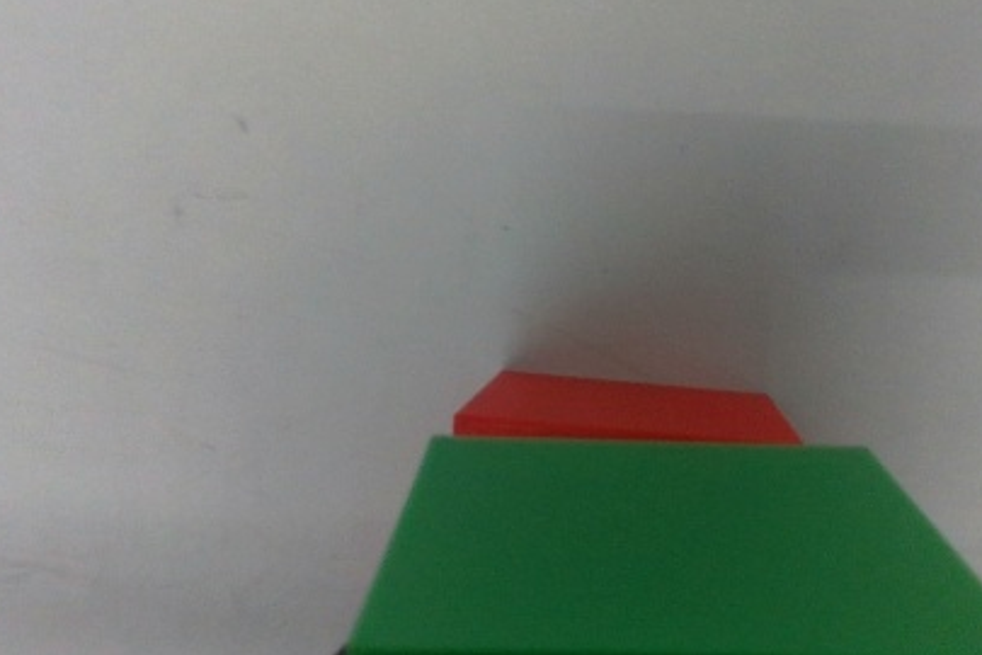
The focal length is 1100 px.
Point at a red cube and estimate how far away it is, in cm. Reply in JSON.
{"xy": [626, 411], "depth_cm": 18.5}
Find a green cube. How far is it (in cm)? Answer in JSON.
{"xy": [689, 641], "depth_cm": 9.7}
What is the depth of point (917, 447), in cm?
20.4
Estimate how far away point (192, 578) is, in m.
0.214
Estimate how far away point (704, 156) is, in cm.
19.4
